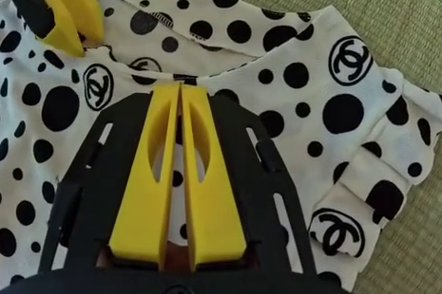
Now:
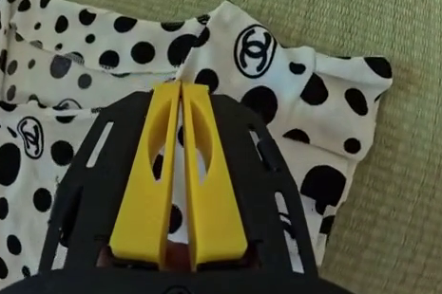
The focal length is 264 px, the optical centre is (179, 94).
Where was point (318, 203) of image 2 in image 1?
[376, 214]
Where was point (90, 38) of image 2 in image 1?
[183, 3]
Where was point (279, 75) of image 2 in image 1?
[371, 89]
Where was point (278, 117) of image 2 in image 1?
[361, 127]
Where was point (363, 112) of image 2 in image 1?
[427, 142]
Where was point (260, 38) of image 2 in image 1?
[359, 50]
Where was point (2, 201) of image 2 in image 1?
[43, 144]
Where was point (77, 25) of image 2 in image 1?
out of view
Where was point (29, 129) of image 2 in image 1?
[98, 78]
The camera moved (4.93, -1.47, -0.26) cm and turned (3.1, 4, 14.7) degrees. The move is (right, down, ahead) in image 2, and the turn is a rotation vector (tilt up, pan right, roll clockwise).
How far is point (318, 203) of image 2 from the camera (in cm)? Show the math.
Match in image 1: (376, 214)
Lens distortion: too large to triangulate
Estimated depth: about 13.6 cm
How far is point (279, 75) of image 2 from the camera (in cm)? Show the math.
Match in image 1: (371, 89)
Lens distortion: too large to triangulate
Estimated depth: about 16.2 cm
